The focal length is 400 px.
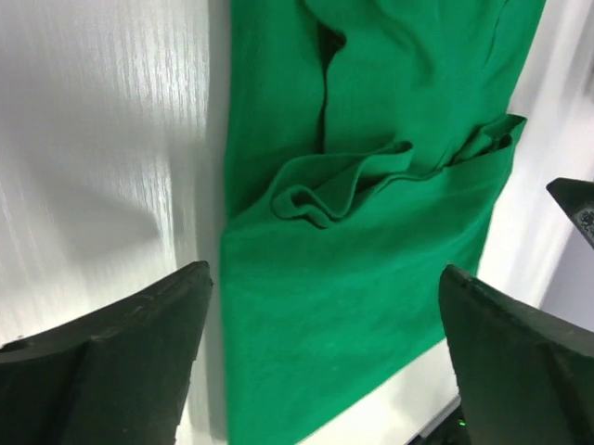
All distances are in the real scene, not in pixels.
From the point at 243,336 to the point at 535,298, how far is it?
61.3cm

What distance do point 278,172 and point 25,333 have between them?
0.11 m

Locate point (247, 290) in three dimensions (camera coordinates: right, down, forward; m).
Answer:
(-0.021, 0.029, 0.175)

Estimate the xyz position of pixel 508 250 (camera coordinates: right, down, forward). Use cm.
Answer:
(23.7, 3.2, 43.5)

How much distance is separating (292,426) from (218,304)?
10.6cm

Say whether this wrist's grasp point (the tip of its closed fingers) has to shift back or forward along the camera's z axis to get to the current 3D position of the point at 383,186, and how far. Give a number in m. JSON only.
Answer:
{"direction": "forward", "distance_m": 0.050}

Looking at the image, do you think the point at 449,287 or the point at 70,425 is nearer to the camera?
the point at 70,425

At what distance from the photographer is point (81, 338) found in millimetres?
81

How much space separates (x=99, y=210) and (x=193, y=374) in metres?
0.10

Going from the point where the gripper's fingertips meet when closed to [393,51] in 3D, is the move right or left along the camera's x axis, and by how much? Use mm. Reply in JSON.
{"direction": "right", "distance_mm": 34}

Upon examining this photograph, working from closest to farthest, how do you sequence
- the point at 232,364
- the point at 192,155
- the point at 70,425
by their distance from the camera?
the point at 70,425 < the point at 192,155 < the point at 232,364

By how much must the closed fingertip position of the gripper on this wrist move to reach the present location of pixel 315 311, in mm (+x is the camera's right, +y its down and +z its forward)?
(1, 30, 70)

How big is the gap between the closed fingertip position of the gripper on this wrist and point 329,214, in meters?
0.04

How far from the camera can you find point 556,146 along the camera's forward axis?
39.9cm

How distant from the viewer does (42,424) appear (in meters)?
0.07

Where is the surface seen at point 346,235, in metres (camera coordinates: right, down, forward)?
(0.025, 0.007, 0.201)

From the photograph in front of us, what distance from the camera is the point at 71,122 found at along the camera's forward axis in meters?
0.12

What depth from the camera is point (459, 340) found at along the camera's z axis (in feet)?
0.40

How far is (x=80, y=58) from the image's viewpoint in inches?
4.68

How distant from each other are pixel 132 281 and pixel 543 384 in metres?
0.14

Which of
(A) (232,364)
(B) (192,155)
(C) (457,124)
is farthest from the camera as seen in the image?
(C) (457,124)

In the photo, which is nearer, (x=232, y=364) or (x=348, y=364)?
(x=232, y=364)

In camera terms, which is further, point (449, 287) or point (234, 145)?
point (234, 145)

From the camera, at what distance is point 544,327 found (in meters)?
0.08

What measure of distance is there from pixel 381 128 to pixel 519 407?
0.14 metres

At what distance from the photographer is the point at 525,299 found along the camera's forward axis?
590 millimetres

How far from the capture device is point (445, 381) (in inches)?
19.34
